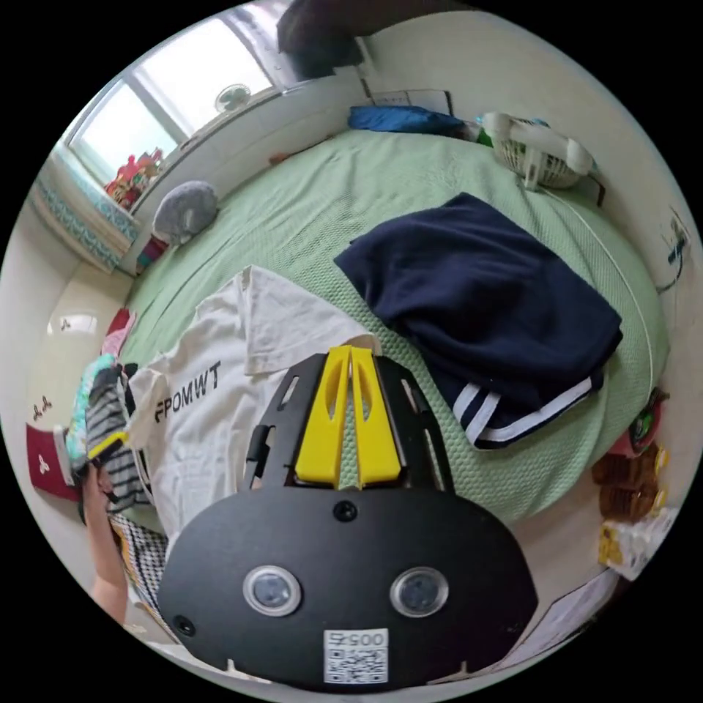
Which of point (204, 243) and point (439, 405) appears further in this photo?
point (204, 243)

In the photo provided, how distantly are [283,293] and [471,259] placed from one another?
0.252 metres

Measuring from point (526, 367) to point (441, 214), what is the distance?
8.56 inches

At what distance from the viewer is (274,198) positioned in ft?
1.727

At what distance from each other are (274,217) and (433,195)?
0.384 meters

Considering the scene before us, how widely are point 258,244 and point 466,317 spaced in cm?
45.6

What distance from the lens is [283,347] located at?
0.252 meters

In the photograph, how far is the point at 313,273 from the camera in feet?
0.955

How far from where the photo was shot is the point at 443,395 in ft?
0.598

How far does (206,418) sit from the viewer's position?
0.276m

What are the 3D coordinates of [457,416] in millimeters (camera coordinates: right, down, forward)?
(92, 53, 164)

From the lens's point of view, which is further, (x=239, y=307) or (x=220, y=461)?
(x=239, y=307)

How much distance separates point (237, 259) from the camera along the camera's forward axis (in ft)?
1.345

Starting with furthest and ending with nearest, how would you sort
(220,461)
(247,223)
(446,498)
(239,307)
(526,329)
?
1. (247,223)
2. (239,307)
3. (220,461)
4. (526,329)
5. (446,498)

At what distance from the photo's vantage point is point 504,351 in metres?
0.147

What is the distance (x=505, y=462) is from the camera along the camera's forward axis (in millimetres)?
152

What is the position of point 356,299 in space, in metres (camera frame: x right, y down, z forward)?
(0.003, -0.073, 0.253)

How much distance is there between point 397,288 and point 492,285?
9.4 centimetres

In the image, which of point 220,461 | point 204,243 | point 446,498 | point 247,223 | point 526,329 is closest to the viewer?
point 446,498

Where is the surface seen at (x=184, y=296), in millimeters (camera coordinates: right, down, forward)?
(-507, -180, 474)

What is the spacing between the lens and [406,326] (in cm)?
18.1

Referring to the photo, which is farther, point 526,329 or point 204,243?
point 204,243

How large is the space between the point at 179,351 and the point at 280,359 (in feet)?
1.094
